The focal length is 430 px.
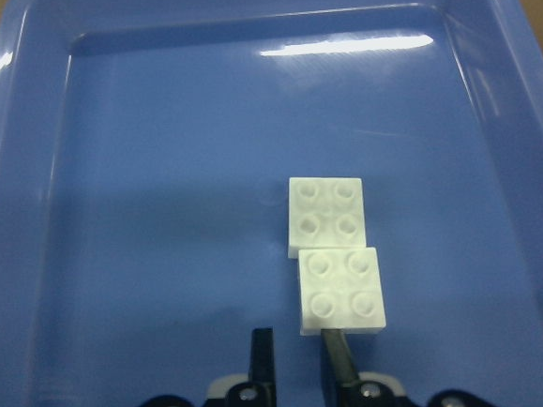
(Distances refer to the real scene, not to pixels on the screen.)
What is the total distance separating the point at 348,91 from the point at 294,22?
57 mm

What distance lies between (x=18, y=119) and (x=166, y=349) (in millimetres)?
128

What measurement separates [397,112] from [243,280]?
0.118 metres

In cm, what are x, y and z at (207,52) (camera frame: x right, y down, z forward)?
(-3.6, -8.6, 24.7)

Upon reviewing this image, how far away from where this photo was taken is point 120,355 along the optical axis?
0.598 ft

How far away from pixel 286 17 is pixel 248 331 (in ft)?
0.587

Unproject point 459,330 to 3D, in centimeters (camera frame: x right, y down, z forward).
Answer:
(7.8, 5.3, 18.3)

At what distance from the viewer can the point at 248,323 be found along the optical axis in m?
0.187

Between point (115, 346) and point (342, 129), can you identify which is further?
point (342, 129)

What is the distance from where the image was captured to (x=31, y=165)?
205 mm

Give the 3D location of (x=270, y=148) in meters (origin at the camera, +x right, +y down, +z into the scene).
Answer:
(0.000, -0.028, 0.221)

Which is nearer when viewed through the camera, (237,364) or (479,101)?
(237,364)

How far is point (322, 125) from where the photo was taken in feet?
0.740

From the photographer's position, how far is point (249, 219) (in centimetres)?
20.6

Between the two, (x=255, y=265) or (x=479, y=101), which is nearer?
(x=255, y=265)

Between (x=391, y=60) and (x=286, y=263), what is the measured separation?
13.0 cm

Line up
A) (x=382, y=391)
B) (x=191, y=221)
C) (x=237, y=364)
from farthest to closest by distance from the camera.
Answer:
(x=191, y=221), (x=237, y=364), (x=382, y=391)

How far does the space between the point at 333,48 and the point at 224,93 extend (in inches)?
2.64

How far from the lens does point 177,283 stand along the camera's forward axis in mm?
194

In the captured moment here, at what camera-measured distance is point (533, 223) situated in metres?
0.192

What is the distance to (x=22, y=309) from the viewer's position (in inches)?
7.22

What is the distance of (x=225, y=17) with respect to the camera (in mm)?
254

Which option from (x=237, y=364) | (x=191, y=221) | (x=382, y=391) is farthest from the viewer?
(x=191, y=221)
